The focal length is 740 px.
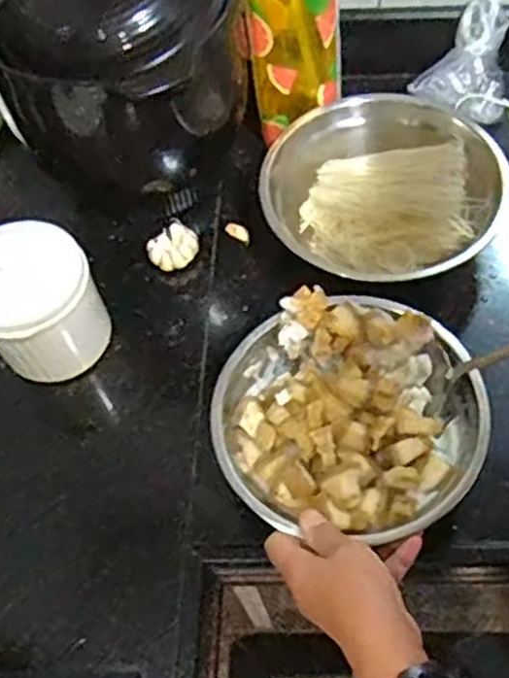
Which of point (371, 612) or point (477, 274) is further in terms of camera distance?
point (477, 274)

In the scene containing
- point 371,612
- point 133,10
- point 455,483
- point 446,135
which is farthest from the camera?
point 446,135

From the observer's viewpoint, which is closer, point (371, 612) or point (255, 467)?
point (371, 612)

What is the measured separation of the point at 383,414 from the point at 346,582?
15.8 centimetres

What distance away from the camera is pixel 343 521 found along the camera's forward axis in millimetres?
546

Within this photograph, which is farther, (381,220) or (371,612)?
(381,220)

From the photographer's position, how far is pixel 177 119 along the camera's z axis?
70.6cm

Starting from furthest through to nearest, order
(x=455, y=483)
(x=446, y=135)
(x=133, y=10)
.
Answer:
(x=446, y=135)
(x=133, y=10)
(x=455, y=483)

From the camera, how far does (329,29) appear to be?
2.278ft

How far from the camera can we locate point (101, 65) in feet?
2.172

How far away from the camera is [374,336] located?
610mm

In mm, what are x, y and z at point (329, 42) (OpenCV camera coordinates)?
(71, -277, 703)

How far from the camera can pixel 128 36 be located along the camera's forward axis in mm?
657

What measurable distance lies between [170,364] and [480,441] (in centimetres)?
29.7

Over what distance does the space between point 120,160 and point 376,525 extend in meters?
0.407

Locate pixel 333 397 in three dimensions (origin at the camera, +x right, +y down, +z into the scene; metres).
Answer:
(0.063, 0.047, 0.587)

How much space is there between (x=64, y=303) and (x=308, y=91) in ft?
1.099

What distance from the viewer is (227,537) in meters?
0.603

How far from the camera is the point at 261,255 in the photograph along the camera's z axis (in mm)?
746

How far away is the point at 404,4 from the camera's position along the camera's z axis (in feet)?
2.626

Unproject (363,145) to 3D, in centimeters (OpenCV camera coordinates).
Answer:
(11.0, -19.3, 74.5)

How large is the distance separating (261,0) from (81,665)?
23.54 inches

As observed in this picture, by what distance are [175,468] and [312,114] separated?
369 mm
